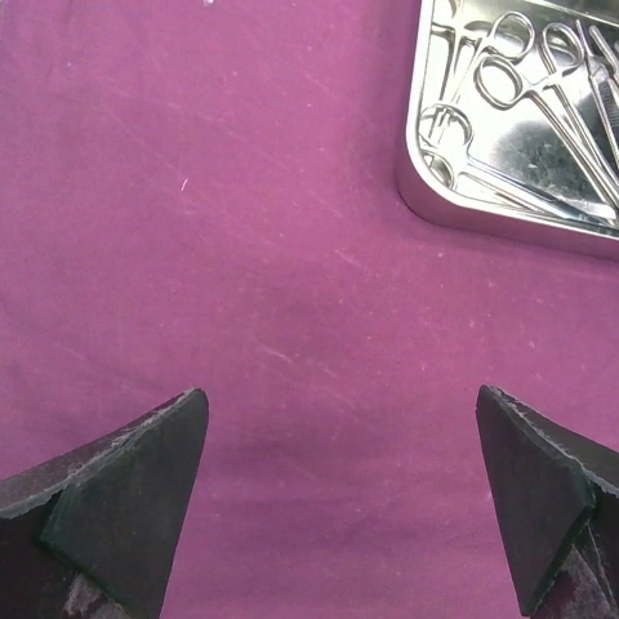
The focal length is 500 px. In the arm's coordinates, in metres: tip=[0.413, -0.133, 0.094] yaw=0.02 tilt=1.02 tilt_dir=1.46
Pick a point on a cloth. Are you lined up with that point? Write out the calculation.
Cloth: pixel (191, 222)
Spot straight below the gripper: (315, 397)
Gap right in the picture: about -0.055 m
Gap up in the picture: about 0.076 m
Picture right, in the arm's axes = (cos(yaw), sin(yaw)) = (cos(0.02), sin(0.02)) = (1.000, 0.020)
Picture up, in the arm's axes = (-sin(yaw), cos(yaw)) = (-0.020, 1.000)
Move = gap right * picture right + gap up * picture up = -0.055 * (1.000, 0.020) + 0.076 * (-0.020, 1.000) = (-0.057, 0.075) m
Goal = tip + move = (0.413, -0.133) + (-0.057, 0.075) = (0.356, -0.058) m
Distance to move = sqrt((-0.057)^2 + 0.075^2) = 0.094 m
Lined up (within 0.02 m)? 0.094 >= 0.02, so no
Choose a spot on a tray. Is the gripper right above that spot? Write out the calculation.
Tray: pixel (470, 145)
Spot straight below the gripper: (315, 397)
Gap right in the picture: about 0.078 m
Gap up in the picture: about 0.127 m
Picture right, in the arm's axes = (cos(yaw), sin(yaw)) = (cos(0.02), sin(0.02)) = (1.000, 0.020)
Picture up, in the arm's axes = (-sin(yaw), cos(yaw)) = (-0.020, 1.000)
Move = gap right * picture right + gap up * picture up = 0.078 * (1.000, 0.020) + 0.127 * (-0.020, 1.000) = (0.075, 0.129) m
Goal = tip + move = (0.413, -0.133) + (0.075, 0.129) = (0.488, -0.004) m
Distance to move = sqrt(0.075^2 + 0.129^2) = 0.149 m
Lined up (within 0.02 m)? 0.149 >= 0.02, so no
